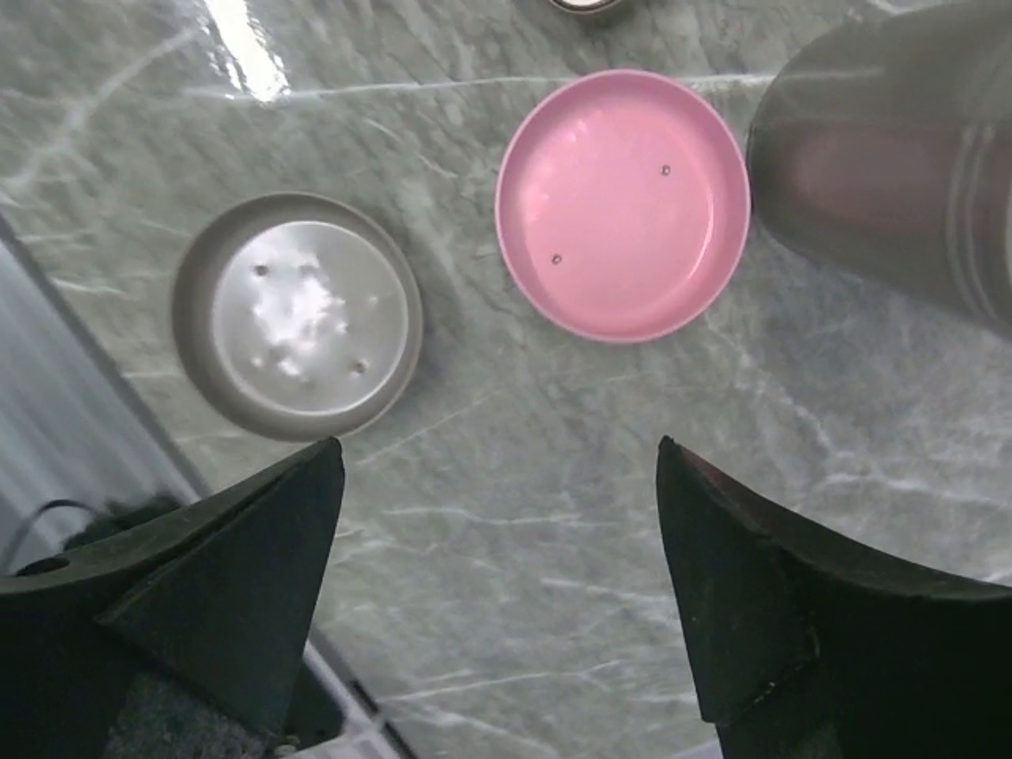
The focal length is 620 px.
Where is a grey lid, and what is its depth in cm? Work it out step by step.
Pixel: (296, 301)
Edges: (173, 317), (421, 317)
Span in pixels = 421 - 173 = 248 px
True span ≈ 11.0 cm
Depth = focal length × true span / span in pixels = 620 × 11.0 / 248 = 27.5 cm
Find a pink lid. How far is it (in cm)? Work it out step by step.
Pixel: (623, 204)
Edges: (622, 70), (622, 340)
Span in pixels = 340 - 70 = 270 px
True span ≈ 11.2 cm
Depth = focal length × true span / span in pixels = 620 × 11.2 / 270 = 25.7 cm
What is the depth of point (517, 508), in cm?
35.5
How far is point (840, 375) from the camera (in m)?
0.334
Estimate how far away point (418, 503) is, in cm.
35.0
